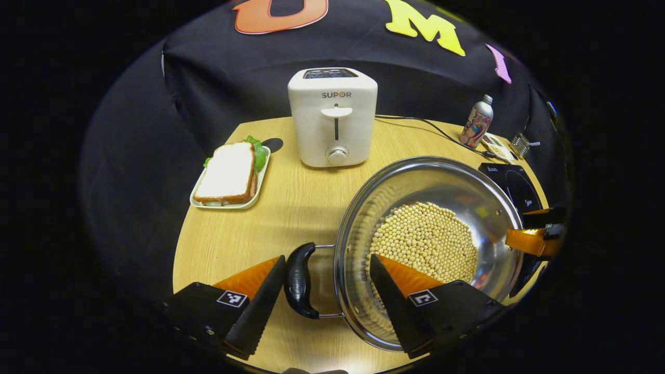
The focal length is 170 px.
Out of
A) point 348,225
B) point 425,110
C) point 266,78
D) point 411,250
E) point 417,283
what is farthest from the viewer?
point 425,110

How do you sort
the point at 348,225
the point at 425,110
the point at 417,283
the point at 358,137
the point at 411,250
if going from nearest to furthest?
the point at 417,283, the point at 348,225, the point at 411,250, the point at 358,137, the point at 425,110

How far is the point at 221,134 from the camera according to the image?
455 millimetres

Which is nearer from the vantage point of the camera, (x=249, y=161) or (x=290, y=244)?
(x=290, y=244)

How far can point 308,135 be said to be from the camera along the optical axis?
21.5 cm

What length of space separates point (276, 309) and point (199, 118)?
2.030 feet

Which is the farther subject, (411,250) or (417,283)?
(411,250)

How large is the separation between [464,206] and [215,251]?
36.9cm

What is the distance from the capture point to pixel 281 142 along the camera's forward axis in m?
0.323

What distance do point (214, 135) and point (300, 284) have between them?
0.596 metres

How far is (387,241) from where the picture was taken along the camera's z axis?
0.621ft

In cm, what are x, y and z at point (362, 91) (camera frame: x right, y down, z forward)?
(3.7, -13.3, 16.2)

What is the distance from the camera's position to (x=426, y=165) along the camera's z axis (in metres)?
0.187

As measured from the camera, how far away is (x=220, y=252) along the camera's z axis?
0.171m

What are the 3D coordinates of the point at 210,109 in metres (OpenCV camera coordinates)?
(-0.390, -0.295, 0.371)

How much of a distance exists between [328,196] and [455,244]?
0.203 metres

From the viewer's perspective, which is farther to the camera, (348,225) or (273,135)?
(273,135)

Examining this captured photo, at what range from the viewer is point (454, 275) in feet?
0.460

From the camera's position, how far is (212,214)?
208mm

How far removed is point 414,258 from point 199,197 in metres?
0.306

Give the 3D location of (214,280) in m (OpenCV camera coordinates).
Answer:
(-0.150, 0.132, 0.143)

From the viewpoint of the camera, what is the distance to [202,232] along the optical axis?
0.613 feet

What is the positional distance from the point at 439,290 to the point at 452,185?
18.9 cm
